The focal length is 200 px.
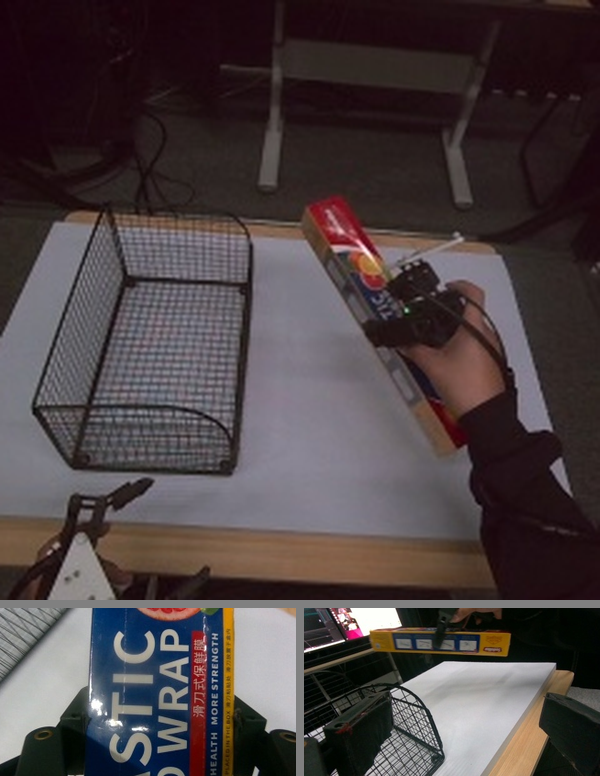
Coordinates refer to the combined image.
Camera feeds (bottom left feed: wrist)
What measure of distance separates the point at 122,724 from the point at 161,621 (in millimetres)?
34

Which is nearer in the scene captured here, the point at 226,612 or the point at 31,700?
the point at 226,612

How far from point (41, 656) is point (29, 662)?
0.057ft

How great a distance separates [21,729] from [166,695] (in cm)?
23.5

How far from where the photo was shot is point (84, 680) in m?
0.257

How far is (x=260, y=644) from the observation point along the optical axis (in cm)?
30.9

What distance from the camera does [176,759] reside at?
0.062 metres

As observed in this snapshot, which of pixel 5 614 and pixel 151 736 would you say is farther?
pixel 5 614

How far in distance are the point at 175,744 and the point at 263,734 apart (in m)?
0.030

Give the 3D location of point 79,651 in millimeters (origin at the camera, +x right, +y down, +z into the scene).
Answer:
(-95, -56, 267)

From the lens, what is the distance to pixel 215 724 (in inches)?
2.51

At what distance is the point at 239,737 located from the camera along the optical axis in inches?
2.61

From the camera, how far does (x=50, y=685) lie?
0.249m

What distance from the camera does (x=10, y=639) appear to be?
256 millimetres

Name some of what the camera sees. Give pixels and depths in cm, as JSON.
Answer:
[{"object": "box", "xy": [158, 693], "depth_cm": 6.2}]

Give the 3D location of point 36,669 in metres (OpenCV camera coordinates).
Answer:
(-0.148, -0.029, 0.252)

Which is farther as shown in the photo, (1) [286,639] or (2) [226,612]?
(1) [286,639]

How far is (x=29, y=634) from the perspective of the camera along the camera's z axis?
0.860 ft
